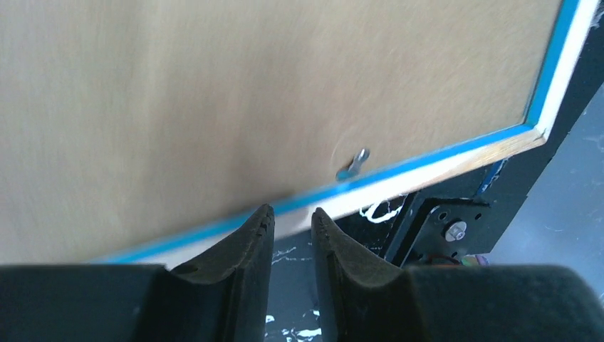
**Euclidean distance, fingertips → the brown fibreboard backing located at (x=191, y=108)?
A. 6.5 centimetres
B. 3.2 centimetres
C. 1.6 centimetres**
A

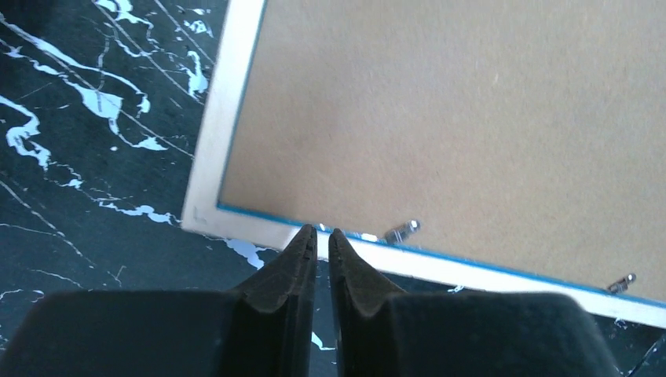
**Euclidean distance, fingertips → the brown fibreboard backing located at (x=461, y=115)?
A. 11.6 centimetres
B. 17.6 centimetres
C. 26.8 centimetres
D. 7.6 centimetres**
A

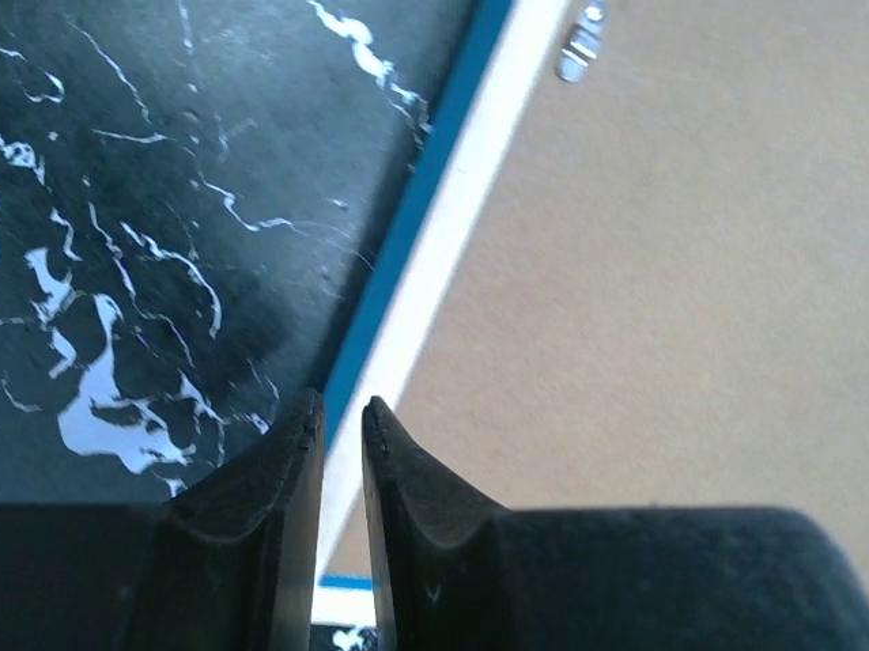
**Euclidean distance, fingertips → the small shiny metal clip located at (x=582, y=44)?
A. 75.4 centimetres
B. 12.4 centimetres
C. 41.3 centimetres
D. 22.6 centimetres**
B

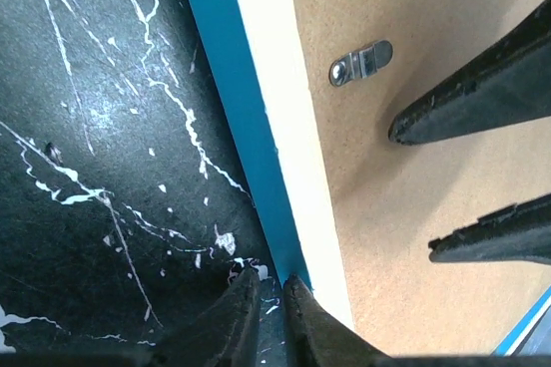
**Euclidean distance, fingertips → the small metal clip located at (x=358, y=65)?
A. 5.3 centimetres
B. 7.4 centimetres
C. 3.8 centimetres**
B

